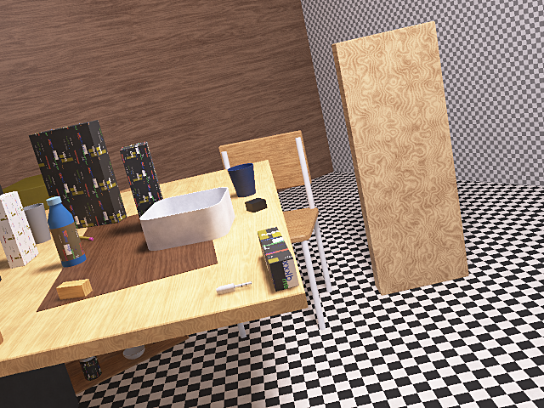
which one closer to camera, the cup @ column 37, row 223 or the block @ column 74, row 289?
block
I'm trying to figure out if the surface at column 3, row 221 or the surface at column 418, row 388 is closer to the camera. Which?
surface at column 3, row 221
Please report the distance between the lens and the box @ column 80, row 173. Use metres.
1.54
Which of the surface at column 240, row 196 and the surface at column 3, row 246 is the camera farther from?
surface at column 240, row 196
How far apart, point to point, are the block @ column 74, row 289 and the surface at column 3, row 221 in metres?
0.41
